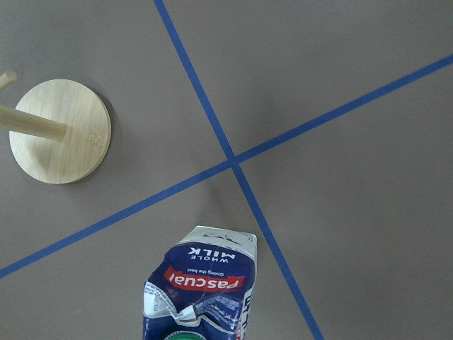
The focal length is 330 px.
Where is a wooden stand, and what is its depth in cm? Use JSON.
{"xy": [59, 125], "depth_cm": 38.2}
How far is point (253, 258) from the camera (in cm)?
29.1
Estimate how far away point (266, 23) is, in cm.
39.1
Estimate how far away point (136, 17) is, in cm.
40.5
